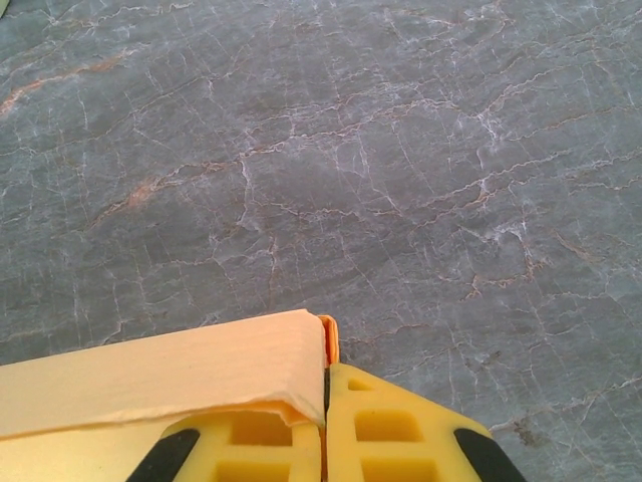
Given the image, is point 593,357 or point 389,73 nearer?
point 593,357

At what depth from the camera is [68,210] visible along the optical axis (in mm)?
223

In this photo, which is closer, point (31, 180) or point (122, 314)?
point (122, 314)

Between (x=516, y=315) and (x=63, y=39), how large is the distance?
0.33 meters

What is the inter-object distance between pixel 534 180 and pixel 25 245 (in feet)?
0.95

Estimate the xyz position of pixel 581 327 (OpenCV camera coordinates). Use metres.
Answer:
(0.131, 0.046, 0.199)

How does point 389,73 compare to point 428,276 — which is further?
point 389,73

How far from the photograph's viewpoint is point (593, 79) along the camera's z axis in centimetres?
24.4

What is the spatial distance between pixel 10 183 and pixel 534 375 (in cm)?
30.8

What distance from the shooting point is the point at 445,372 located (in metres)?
0.19

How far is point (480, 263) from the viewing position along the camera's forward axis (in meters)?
0.21

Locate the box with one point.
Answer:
(162, 373)

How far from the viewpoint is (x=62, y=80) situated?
0.824 ft

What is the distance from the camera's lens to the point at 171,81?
249 millimetres

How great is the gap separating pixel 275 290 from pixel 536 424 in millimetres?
143

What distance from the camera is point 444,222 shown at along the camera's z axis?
21.7cm

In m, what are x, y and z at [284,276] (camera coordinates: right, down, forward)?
(-0.022, 0.021, 0.209)

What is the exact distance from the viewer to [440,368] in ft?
0.64
